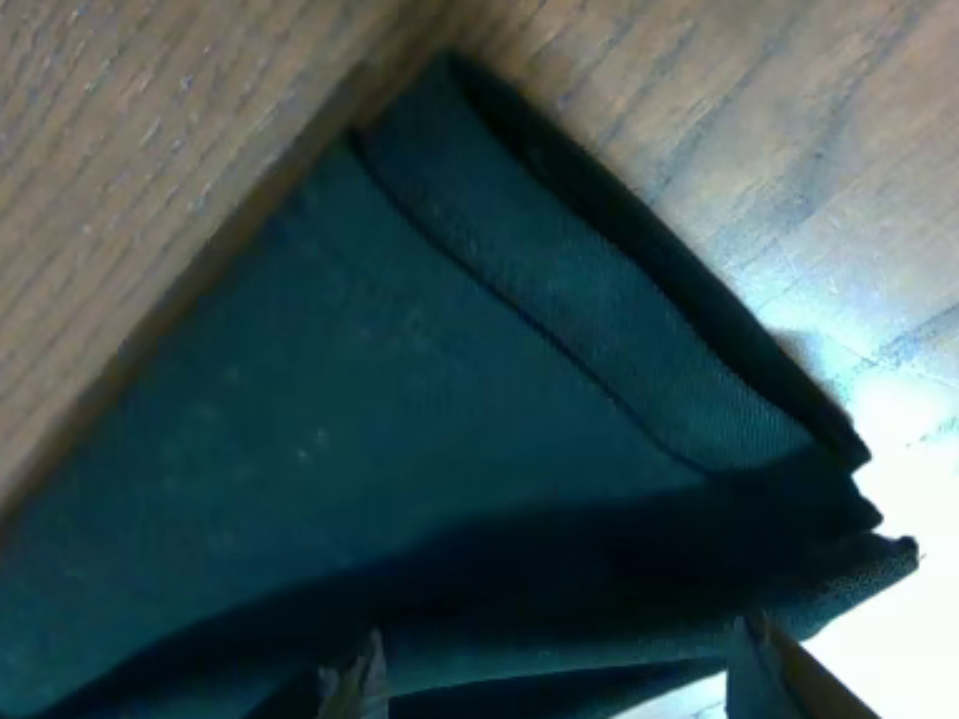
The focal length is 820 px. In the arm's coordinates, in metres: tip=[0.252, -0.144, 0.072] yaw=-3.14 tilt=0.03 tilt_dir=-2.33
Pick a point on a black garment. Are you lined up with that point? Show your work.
Black garment: pixel (466, 439)
Where the gripper would land: (544, 397)
Offset right in the picture: about -0.016 m
Offset up in the picture: about -0.010 m
Picture right, in the arm's axes = (cos(yaw), sin(yaw)) = (cos(-3.14), sin(-3.14)) = (-1.000, -0.002)
Picture up, in the arm's axes = (-sin(yaw), cos(yaw)) = (0.002, -1.000)
Move = offset right * picture right + offset up * picture up = -0.016 * (-1.000, -0.002) + (-0.010) * (0.002, -1.000) = (0.016, 0.010) m
New position = tip + move = (0.252, -0.144) + (0.016, 0.010) = (0.268, -0.134) m
Length of the move = sqrt(0.016^2 + 0.010^2) = 0.019 m
Lined up (within 0.02 m)? 0.019 < 0.02, so yes
